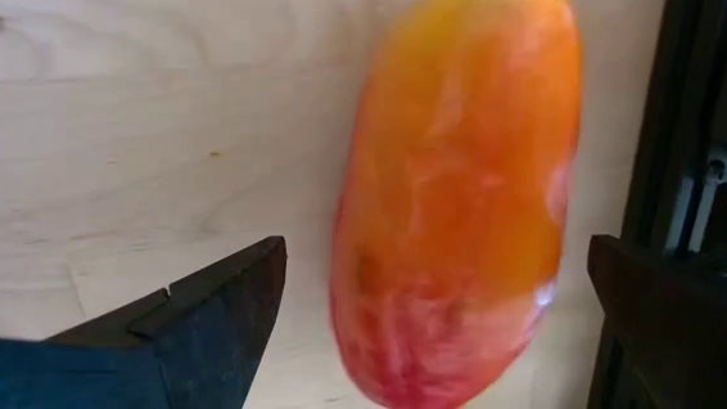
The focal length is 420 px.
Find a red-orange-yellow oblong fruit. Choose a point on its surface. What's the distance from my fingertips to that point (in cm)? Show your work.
Where the fingertips would meet: at (435, 252), depth ≈ 10.9 cm
Red-orange-yellow oblong fruit: at (452, 212), depth ≈ 9.7 cm
Forward = object depth − fingertip depth = 9.7 − 10.9 = -1.2 cm
Right of the fingertips ≈ 0.3 cm
Down from the fingertips ≈ -1.1 cm
Distance = √(forward² + right² + down²) = √((-1.2)² + 0.3² + (-1.1)²) = 1.7 cm
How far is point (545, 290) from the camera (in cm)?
10.6
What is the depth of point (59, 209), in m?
0.106
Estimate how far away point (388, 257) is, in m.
0.102
